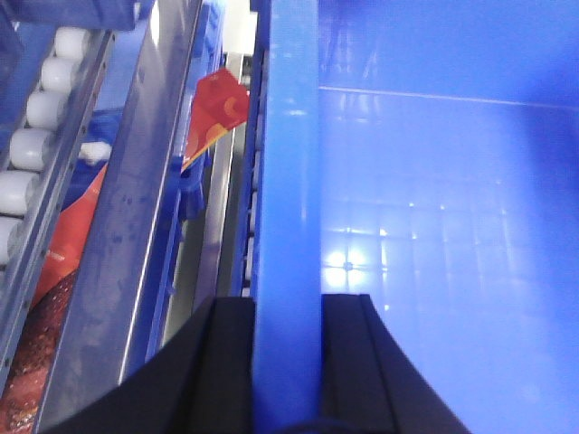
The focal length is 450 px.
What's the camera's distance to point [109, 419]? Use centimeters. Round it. Maybe 7 centimeters.
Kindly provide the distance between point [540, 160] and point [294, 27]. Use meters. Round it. 0.24 meters
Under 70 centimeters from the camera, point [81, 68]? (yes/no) yes
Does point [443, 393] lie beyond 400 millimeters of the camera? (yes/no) no
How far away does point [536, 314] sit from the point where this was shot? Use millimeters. Maybe 276 millimeters.
